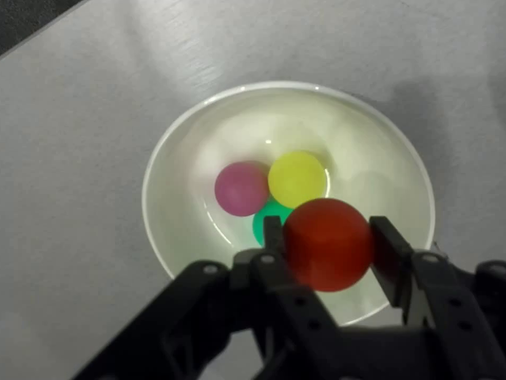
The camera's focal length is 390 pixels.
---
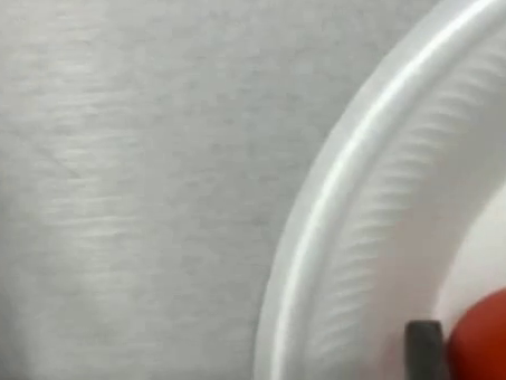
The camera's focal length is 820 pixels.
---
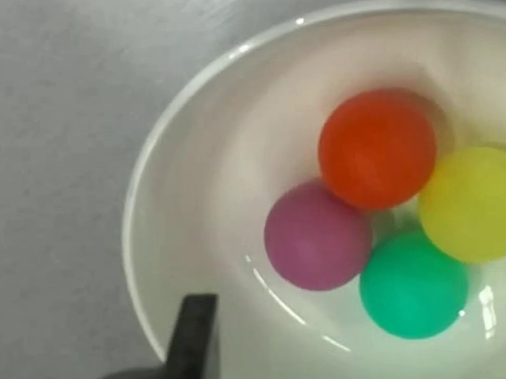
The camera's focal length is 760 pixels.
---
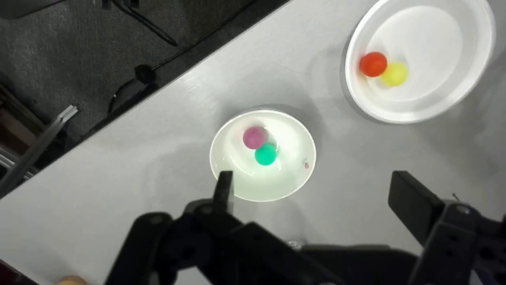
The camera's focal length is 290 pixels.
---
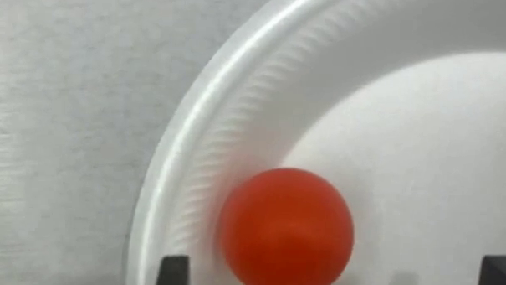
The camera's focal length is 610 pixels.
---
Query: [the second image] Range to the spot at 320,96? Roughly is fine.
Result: ~0.19 m
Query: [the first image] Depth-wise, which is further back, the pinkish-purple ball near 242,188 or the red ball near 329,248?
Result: The pinkish-purple ball
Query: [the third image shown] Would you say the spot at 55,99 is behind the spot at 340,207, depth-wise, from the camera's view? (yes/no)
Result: Yes
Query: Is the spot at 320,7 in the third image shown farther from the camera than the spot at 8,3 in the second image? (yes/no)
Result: Yes
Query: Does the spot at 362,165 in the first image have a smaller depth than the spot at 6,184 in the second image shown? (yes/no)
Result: No
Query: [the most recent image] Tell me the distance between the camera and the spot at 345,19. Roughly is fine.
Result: ~0.18 m
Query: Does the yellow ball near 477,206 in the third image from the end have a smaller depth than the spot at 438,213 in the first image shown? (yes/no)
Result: Yes
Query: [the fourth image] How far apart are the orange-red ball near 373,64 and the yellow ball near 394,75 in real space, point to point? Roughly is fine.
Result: ~0.05 m
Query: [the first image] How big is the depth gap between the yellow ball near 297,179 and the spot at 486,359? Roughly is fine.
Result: ~0.19 m
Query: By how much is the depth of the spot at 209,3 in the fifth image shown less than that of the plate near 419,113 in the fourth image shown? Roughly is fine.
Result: 0.31 m
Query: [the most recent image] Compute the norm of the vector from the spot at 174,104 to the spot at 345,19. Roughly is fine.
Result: ~0.06 m
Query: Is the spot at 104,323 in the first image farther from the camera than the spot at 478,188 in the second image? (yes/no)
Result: Yes
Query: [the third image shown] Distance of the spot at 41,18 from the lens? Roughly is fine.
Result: ~0.30 m
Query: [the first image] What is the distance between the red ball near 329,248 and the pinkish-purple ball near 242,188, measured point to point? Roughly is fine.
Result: ~0.12 m
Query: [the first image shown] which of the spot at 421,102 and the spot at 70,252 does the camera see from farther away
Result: The spot at 70,252
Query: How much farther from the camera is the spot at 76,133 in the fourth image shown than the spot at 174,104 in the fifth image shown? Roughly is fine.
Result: 1.27 m
